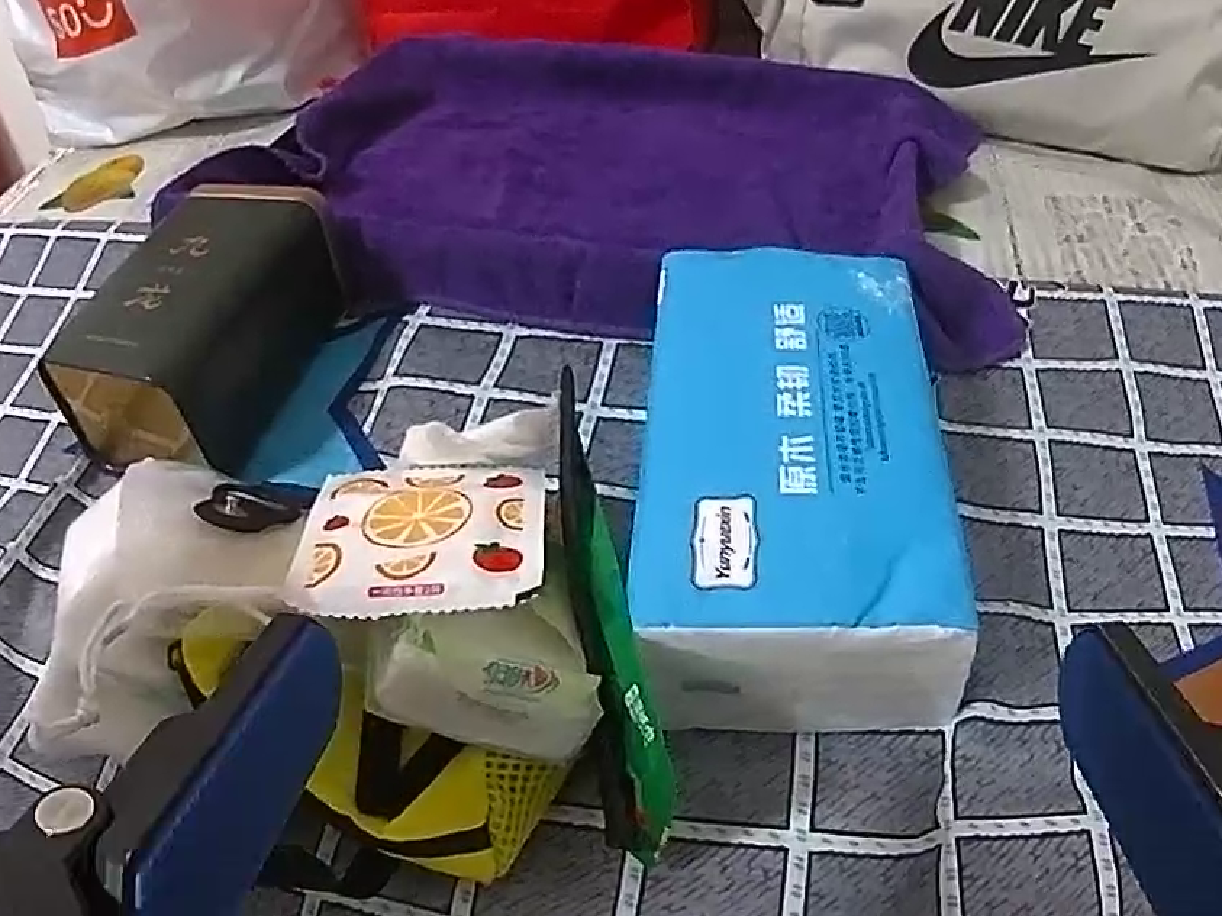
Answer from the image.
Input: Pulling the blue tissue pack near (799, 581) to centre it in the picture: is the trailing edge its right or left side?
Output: Right
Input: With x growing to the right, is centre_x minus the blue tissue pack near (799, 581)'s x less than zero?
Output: Yes
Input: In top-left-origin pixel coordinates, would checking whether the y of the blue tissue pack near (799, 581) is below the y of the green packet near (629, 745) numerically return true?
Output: Yes
